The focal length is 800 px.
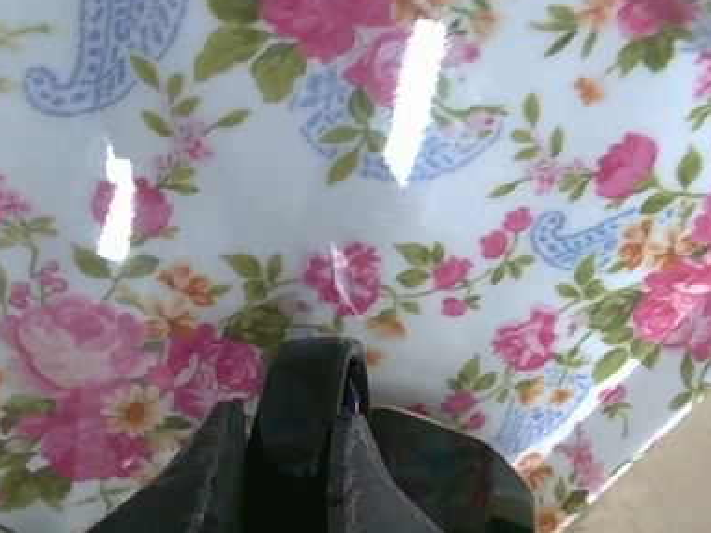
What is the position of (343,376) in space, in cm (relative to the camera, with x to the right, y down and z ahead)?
(-0.2, 2.0, 14.5)

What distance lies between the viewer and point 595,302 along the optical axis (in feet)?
0.652

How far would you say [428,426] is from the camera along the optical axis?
188mm

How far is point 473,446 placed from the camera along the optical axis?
0.186 metres

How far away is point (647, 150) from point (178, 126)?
3.95 inches

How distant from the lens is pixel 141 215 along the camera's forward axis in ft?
0.532

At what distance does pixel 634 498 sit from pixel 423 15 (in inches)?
7.03

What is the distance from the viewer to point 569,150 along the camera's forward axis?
0.172m

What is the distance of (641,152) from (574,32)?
34 mm

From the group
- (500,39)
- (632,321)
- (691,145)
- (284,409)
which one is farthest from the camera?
(632,321)

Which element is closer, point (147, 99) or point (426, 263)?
point (147, 99)

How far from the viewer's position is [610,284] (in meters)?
0.196

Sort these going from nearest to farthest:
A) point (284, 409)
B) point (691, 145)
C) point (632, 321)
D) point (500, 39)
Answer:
point (284, 409) < point (500, 39) < point (691, 145) < point (632, 321)

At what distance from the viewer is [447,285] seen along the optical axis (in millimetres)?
187

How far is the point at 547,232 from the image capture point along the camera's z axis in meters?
0.184

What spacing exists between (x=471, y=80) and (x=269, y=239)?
5.3 cm

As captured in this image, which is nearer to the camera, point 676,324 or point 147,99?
point 147,99

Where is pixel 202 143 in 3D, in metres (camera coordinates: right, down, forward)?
(-0.030, -0.024, 0.156)

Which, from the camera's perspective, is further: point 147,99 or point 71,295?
point 71,295

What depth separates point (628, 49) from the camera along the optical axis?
0.162m

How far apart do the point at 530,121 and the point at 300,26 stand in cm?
5.2

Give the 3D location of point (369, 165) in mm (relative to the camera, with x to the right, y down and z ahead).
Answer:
(3, -21, 166)

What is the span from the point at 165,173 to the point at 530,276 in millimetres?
88
